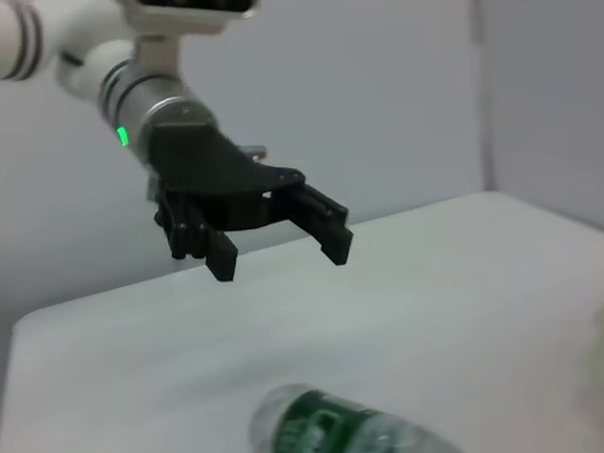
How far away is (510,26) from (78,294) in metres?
0.582

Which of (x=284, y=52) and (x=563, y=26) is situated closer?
(x=563, y=26)

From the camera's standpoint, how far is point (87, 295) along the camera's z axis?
2.980ft

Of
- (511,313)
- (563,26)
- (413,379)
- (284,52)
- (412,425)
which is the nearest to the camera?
(412,425)

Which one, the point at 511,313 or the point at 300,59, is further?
the point at 300,59

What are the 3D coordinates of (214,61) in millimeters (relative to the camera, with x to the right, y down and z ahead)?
(-99, -187, 875)

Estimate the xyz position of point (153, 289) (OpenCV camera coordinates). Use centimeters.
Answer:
(-16.9, 7.1, 87.3)

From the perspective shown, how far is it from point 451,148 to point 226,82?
11.62 inches

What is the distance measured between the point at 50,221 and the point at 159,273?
142 mm

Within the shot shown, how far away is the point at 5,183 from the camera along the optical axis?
0.849 metres

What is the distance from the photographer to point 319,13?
885 mm

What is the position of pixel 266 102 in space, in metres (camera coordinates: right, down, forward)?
(-0.041, -0.145, 0.903)

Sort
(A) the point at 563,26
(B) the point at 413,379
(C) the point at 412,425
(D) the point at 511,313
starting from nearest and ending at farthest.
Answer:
(C) the point at 412,425 < (B) the point at 413,379 < (D) the point at 511,313 < (A) the point at 563,26

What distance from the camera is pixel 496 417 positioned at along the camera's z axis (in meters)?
0.527

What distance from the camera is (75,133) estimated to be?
856 millimetres

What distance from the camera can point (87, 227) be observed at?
890 millimetres

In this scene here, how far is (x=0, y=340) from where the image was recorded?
89.4 cm

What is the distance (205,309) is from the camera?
0.790 meters

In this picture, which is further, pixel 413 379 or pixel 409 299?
pixel 409 299

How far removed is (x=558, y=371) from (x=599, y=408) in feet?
0.178

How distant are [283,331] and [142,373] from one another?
13.3 centimetres

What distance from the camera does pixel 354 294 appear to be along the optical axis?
765 millimetres

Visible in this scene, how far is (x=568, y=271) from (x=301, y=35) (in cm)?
39.3
